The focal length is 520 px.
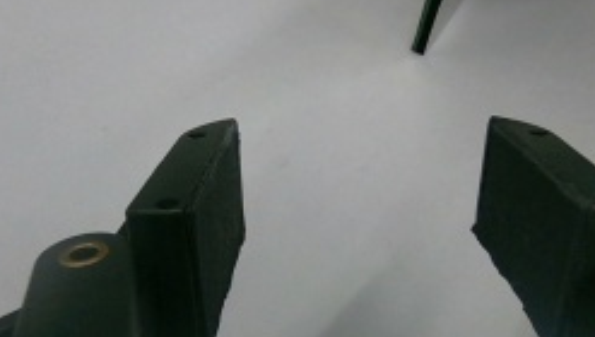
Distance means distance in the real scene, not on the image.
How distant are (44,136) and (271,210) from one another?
0.084m

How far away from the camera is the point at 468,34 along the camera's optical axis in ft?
0.705

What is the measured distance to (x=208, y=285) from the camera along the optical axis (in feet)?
0.267

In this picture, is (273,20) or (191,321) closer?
(191,321)

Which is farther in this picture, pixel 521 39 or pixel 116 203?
pixel 521 39

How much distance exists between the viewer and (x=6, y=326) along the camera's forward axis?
70 mm

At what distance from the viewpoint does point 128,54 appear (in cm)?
21.0

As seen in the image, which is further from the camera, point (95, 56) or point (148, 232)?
point (95, 56)

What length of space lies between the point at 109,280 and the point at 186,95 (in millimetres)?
133

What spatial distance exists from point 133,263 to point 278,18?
0.170 metres

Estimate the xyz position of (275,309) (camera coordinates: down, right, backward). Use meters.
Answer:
(0.038, -0.006, -0.139)

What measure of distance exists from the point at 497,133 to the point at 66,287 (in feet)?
0.258

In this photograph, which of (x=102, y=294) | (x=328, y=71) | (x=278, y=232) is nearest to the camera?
(x=102, y=294)

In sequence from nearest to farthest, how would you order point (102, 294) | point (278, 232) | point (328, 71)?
point (102, 294) < point (278, 232) < point (328, 71)

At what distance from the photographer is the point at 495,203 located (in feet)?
0.329

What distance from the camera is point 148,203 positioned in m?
0.077

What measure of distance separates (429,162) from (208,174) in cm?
10.3

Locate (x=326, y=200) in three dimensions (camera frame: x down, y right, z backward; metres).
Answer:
(0.010, 0.009, -0.161)

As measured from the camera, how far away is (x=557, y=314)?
3.10 inches

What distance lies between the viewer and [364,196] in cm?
16.2

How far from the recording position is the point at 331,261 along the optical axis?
148 millimetres

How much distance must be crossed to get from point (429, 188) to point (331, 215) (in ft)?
0.109

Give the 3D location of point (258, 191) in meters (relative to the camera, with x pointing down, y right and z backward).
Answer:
(0.007, -0.012, -0.164)
